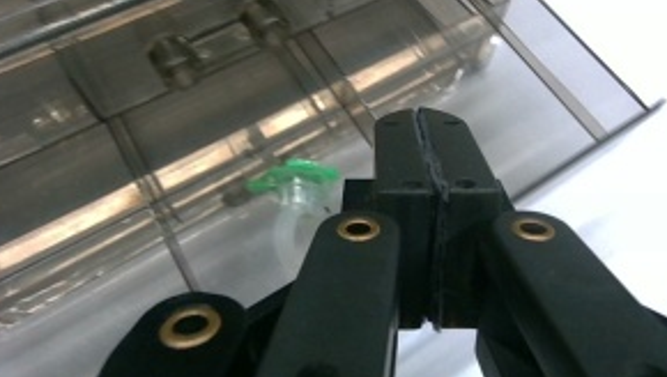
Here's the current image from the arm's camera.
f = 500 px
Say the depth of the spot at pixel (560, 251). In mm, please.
It's about 69 mm away.
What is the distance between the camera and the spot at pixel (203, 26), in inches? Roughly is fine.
I'd estimate 5 in.
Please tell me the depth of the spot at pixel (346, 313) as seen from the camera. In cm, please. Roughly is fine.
Roughly 6 cm from the viewpoint.
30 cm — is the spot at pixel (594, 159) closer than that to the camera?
Yes.
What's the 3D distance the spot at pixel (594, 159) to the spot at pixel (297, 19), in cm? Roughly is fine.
The distance is about 14 cm.
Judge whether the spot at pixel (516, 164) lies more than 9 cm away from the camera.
Yes.
